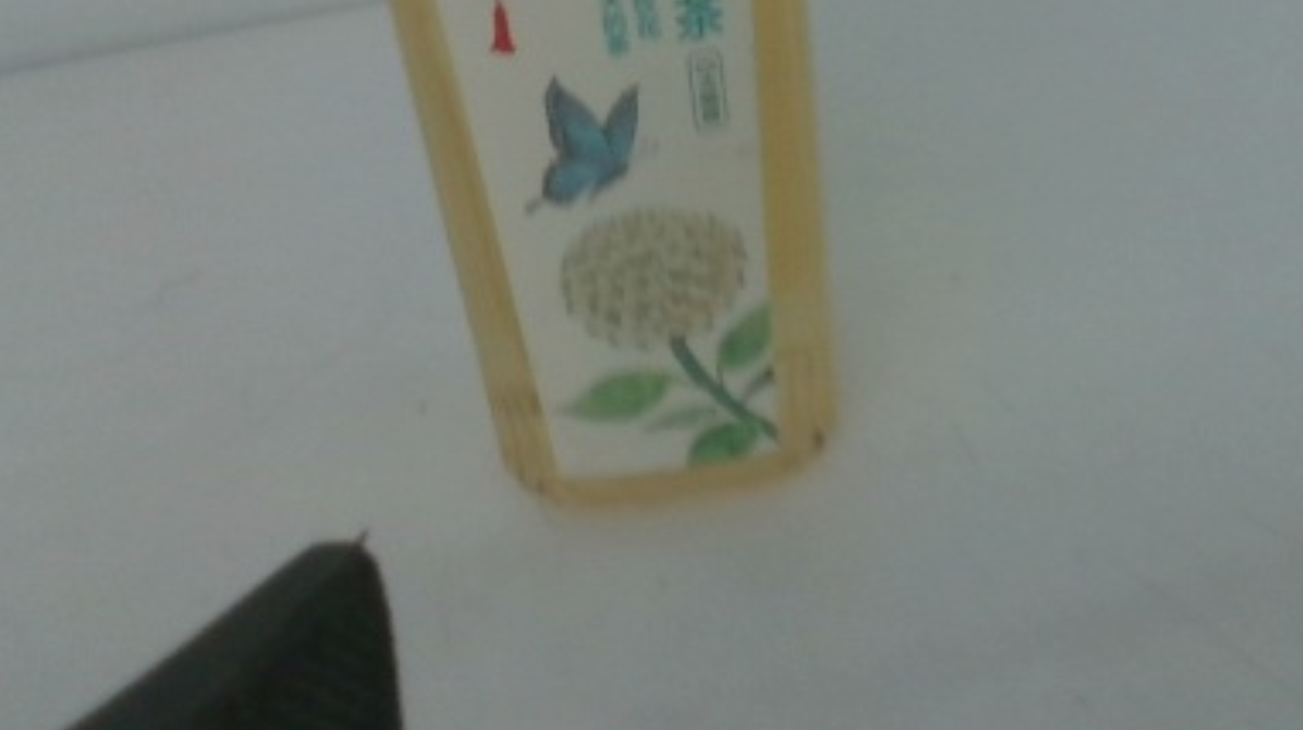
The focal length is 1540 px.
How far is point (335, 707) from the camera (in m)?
0.107
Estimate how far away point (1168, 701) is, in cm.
22.5
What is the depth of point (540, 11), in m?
0.209
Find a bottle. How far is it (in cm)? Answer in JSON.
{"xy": [612, 80], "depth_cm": 21.6}
